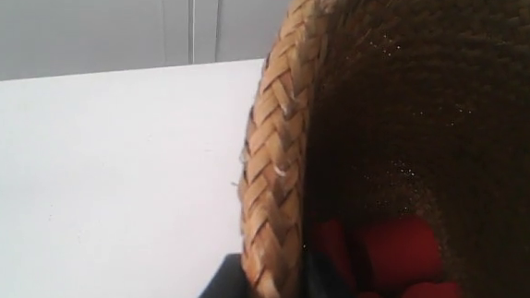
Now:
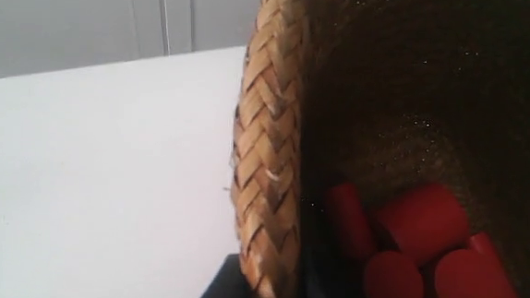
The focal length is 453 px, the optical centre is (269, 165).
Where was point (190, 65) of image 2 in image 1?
[213, 76]
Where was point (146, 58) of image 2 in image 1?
[170, 65]
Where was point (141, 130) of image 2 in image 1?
[165, 142]
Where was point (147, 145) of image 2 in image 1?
[170, 157]
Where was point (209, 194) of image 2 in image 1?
[225, 211]
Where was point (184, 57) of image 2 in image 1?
[207, 67]
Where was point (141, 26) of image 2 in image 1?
[169, 35]
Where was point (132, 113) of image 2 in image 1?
[157, 124]
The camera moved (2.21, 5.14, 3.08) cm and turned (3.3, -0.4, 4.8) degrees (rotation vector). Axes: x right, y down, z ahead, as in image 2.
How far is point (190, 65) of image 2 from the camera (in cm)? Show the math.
In image 1: (213, 76)
Lens distortion: small
With the camera's turn undone = (213, 76) rotated by (-3.3, 0.4, -4.8) degrees = (211, 108)
Parallax in y = 108 - 65 = 43 px
Pixels from centre = 108 - 165 = -57 px
Depth = (focal length · move down - pixels from centre · move ahead) / parallax = (453 · 5.14 - (-57) · 3.08) / 43 = (2328.42 - (-175.56)) / 43 = 2503.98 / 43 = 58.2 cm
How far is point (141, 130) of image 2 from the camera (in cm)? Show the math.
In image 1: (165, 142)
Lens distortion: small
With the camera's turn undone = (165, 142) rotated by (-3.3, 0.4, -4.8) degrees = (168, 177)
Parallax in y = 177 - 130 = 47 px
Pixels from centre = 177 - 165 = 12 px
Depth = (focal length · move down - pixels from centre · move ahead) / parallax = (453 · 5.14 - 12 · 3.08) / 47 = (2328.42 - 36.96) / 47 = 2291.46 / 47 = 48.8 cm
